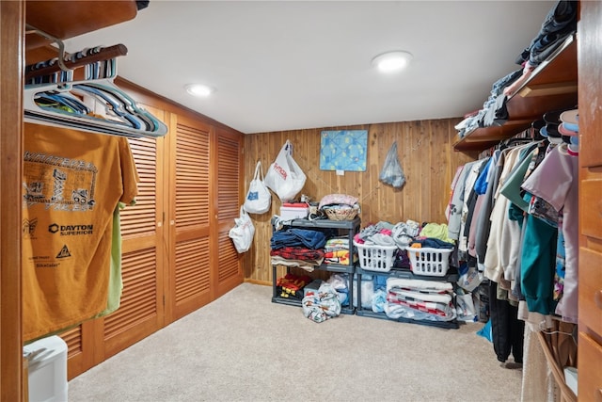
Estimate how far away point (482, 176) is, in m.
1.707
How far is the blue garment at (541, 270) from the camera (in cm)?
100.4
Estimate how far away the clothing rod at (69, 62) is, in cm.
80.0
